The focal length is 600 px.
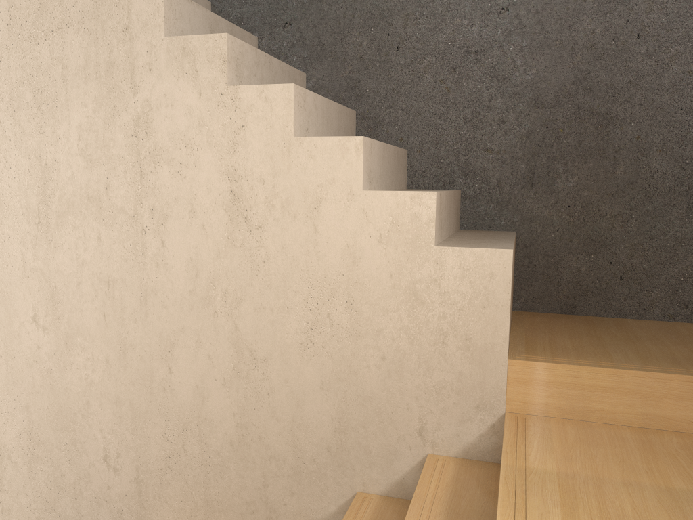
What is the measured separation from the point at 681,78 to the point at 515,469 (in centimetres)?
178

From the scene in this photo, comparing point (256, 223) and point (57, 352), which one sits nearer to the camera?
point (256, 223)

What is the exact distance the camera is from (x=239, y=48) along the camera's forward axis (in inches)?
86.7

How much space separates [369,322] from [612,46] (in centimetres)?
155

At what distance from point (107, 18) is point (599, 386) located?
2149 millimetres

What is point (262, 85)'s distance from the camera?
209cm

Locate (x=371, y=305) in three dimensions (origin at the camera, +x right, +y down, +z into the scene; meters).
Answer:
(0.09, 0.16, 2.07)

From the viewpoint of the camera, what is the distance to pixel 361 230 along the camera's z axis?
2050 millimetres

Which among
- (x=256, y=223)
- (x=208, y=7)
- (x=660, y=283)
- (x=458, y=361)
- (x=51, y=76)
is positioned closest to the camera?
(x=458, y=361)

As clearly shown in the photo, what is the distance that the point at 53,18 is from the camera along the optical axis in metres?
2.29

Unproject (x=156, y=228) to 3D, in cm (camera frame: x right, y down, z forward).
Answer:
(-72, -12, 227)

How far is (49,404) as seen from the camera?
8.26ft

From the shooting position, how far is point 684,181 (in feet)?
8.09

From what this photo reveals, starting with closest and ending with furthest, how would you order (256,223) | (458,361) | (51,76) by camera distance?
(458,361), (256,223), (51,76)

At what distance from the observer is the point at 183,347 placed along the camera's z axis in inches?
90.6

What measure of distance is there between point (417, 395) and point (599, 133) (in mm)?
1380

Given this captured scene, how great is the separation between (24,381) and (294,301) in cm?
130

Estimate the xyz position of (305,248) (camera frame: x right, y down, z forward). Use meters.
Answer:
(-0.14, -0.04, 2.11)

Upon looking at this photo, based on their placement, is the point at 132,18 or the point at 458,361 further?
the point at 132,18

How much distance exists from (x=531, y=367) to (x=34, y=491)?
216cm

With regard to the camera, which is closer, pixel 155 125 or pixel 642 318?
pixel 155 125

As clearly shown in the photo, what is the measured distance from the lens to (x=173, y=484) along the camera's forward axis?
94.1 inches

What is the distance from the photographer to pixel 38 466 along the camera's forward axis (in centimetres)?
258
